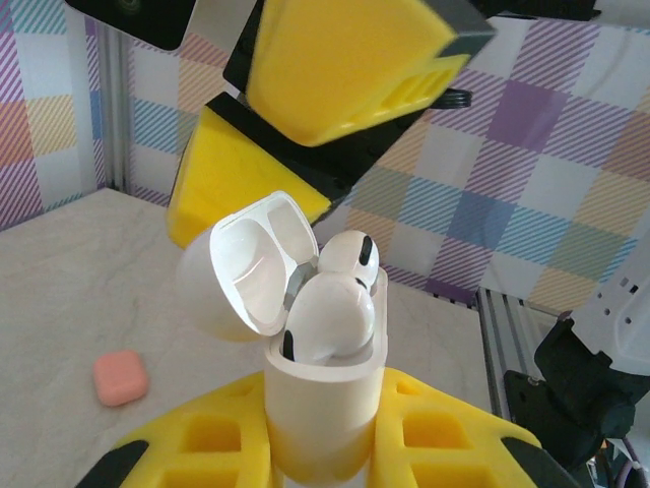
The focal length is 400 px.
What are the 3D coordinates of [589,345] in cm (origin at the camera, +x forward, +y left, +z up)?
(35.9, -24.6, -9.1)

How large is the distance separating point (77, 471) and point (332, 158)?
33.7 centimetres

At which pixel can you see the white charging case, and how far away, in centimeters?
(320, 407), 6.1 centimeters

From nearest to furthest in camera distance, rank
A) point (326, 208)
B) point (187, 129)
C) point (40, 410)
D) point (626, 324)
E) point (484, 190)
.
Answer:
point (326, 208)
point (626, 324)
point (40, 410)
point (484, 190)
point (187, 129)

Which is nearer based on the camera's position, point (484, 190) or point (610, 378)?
point (610, 378)

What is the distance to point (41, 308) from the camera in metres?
0.46

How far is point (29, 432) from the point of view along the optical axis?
33.9cm

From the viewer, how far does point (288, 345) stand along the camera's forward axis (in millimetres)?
66

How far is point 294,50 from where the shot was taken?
0.07 meters

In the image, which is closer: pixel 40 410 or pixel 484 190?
pixel 40 410

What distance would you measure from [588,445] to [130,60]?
0.86m

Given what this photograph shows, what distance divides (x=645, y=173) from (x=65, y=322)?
2.655 ft

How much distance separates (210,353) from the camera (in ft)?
1.50

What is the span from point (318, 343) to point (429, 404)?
0.97 inches

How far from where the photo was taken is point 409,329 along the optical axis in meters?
0.57

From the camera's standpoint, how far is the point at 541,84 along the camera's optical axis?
1.870ft

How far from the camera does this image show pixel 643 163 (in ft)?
1.91

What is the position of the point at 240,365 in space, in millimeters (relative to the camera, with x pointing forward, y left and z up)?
(451, 90, -136)
